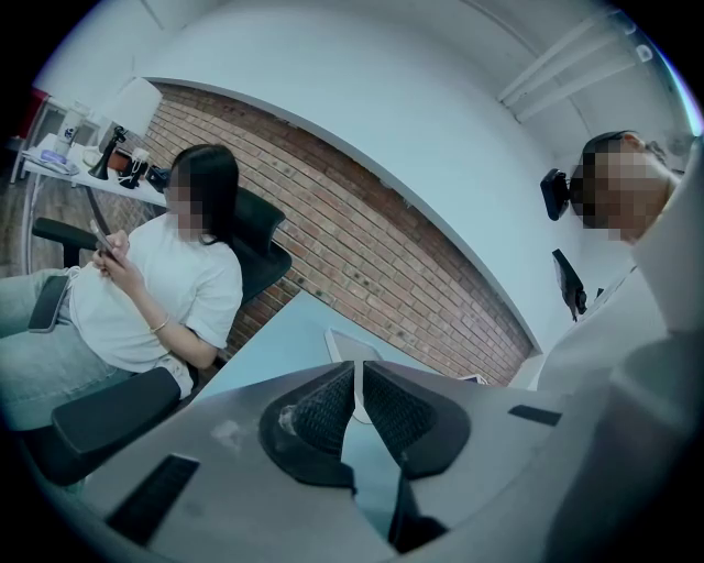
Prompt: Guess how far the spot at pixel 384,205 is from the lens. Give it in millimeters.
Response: Around 805mm.

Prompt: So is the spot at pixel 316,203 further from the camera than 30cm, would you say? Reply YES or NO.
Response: YES.

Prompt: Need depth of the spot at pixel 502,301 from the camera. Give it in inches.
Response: I'd say 39.2in.

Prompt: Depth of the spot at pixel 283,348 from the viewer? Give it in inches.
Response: Maybe 13.2in.

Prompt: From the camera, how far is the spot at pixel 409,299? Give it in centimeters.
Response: It's about 89.5cm away.

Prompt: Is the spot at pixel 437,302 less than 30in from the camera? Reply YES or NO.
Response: NO.

